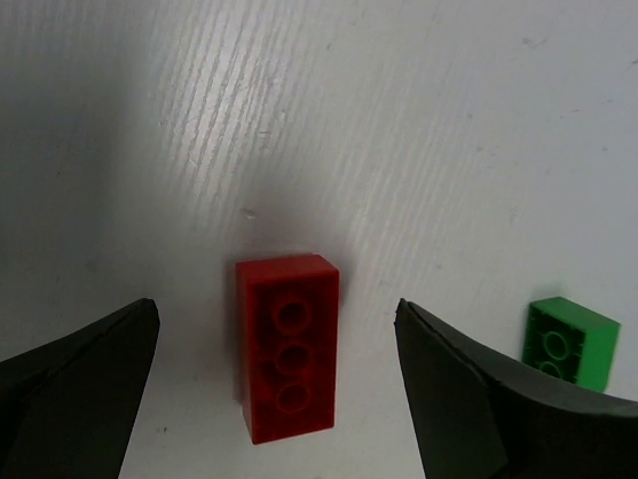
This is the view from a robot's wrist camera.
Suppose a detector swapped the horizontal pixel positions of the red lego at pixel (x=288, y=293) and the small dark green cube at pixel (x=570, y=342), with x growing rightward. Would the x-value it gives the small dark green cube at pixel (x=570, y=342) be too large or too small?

too small

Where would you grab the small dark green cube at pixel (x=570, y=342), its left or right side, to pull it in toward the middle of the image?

left

